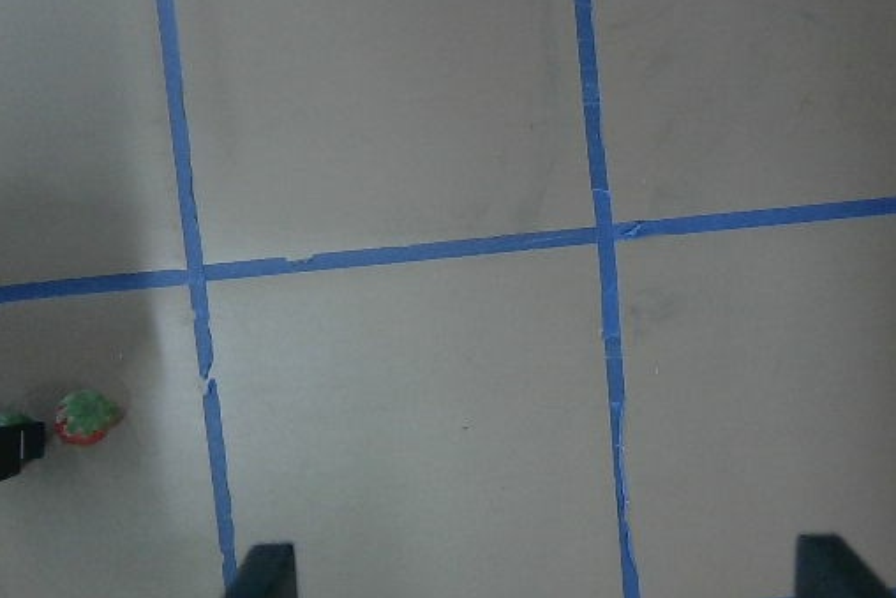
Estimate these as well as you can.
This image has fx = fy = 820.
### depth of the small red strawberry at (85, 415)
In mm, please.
469 mm.

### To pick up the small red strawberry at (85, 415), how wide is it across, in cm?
3.2 cm.

